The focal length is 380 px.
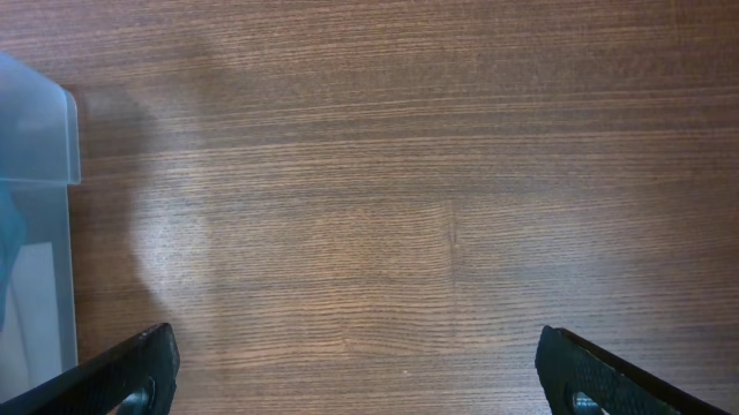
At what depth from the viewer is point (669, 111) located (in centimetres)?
25.6

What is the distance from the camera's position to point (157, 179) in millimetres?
260

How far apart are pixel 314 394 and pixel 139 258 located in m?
0.152

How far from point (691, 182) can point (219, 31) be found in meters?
0.344

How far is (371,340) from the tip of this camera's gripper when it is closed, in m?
0.167

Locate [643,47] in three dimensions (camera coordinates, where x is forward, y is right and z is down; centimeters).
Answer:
(25.9, 19.4, -11.1)

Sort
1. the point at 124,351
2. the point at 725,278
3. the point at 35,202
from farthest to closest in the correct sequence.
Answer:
the point at 725,278, the point at 35,202, the point at 124,351

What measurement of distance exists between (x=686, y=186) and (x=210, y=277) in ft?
1.088

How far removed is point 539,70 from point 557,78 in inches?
0.52

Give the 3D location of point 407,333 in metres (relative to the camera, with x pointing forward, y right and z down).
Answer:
(0.252, 0.027, 0.086)

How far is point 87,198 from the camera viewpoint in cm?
25.9

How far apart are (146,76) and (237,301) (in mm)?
171

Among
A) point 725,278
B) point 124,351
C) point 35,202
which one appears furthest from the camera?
point 725,278

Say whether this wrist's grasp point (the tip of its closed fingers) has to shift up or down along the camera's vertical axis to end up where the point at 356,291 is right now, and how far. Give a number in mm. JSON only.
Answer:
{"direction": "down", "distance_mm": 23}

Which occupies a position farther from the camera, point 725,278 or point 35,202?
point 725,278

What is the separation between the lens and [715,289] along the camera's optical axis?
0.250 m

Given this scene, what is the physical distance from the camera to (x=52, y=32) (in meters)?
0.265

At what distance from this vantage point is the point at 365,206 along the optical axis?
0.256m

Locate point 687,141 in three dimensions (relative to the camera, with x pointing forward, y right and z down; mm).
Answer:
(255, 221, -45)

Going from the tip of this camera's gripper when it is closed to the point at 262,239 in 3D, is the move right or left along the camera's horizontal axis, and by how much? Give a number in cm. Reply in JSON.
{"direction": "left", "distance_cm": 7.1}

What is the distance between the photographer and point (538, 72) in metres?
0.259

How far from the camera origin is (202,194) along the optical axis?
259 mm

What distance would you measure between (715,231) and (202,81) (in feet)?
1.207

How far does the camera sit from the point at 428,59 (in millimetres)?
261

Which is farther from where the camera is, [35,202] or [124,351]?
[35,202]

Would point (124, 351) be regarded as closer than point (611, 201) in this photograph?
Yes

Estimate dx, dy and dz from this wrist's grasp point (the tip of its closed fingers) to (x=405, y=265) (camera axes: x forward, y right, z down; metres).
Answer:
(0.159, 0.027, 0.006)
